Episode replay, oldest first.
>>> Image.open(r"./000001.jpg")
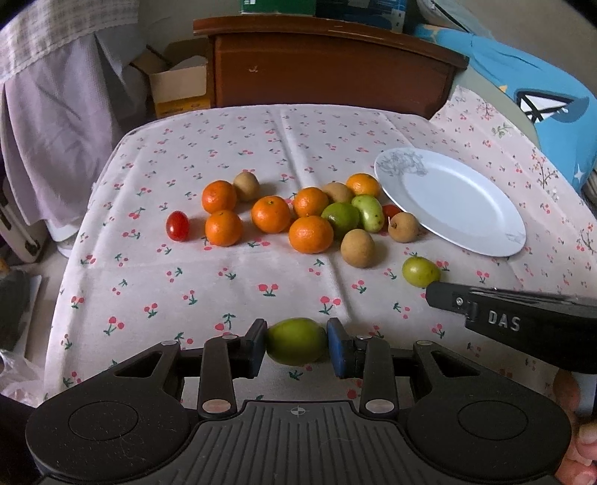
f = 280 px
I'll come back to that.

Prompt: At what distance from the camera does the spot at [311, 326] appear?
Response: About 14.2 cm

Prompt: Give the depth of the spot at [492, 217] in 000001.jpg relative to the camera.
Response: About 27.9 cm

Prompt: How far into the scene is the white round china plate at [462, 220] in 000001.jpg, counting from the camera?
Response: About 26.7 cm

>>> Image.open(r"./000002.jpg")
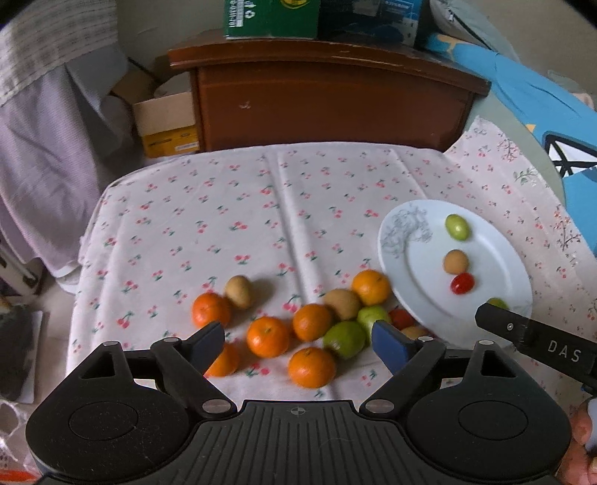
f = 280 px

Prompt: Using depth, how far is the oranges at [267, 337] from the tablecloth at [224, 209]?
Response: About 17.4 cm

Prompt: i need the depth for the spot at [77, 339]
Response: About 19.3 cm

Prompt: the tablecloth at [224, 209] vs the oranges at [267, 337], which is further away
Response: The tablecloth

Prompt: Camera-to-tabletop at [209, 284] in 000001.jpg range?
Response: About 19.6 cm

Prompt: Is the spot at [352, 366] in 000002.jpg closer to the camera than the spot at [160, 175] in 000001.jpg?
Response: Yes

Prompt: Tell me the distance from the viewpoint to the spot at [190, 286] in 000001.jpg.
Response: About 19.3 cm

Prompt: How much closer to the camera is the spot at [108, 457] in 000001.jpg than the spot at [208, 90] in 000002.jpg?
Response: 27.9 cm

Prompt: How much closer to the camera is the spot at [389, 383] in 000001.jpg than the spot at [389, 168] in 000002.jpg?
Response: 32.0 cm

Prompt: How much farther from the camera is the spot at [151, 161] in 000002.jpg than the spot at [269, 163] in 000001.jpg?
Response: 19.4 cm

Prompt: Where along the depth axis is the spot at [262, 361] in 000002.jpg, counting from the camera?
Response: About 20.8 cm

